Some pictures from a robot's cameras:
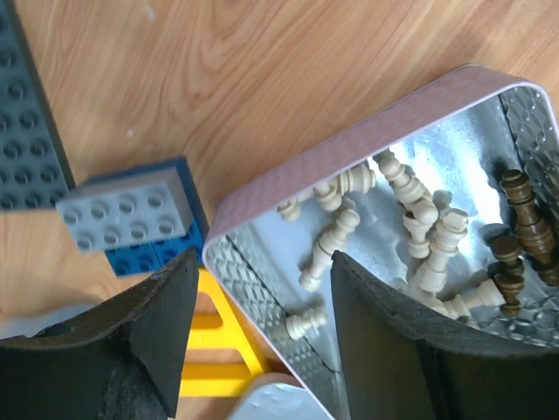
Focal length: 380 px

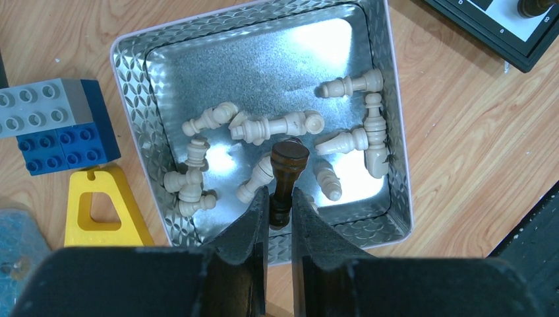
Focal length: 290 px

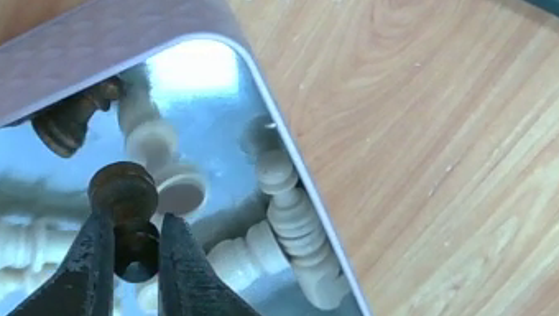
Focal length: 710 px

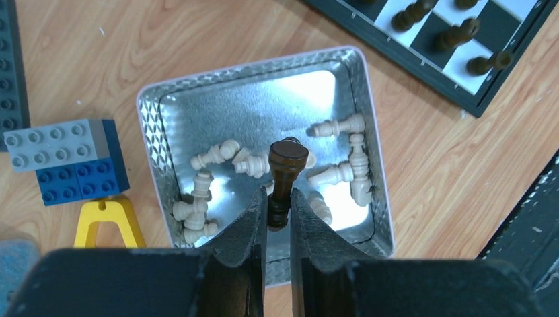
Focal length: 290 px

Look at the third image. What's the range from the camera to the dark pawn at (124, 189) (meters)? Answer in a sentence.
The dark pawn at (124, 189) sits about 0.143 meters away.
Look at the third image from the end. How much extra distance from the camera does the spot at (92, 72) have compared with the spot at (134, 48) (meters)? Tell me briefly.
Approximately 0.031 meters.
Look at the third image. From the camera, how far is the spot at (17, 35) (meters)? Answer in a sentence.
It's about 0.191 meters away.
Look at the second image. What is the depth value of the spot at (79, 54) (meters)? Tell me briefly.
0.220 meters.
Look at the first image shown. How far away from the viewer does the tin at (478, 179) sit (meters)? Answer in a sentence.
The depth is 0.220 meters.
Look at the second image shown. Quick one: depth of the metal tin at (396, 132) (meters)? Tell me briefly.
Depth: 0.197 meters.
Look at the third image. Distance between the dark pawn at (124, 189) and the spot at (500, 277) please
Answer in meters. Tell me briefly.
About 0.187 meters apart.
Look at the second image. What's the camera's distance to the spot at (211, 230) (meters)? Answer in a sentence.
That's 0.250 meters.
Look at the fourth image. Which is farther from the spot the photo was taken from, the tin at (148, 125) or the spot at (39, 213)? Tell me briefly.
The spot at (39, 213).
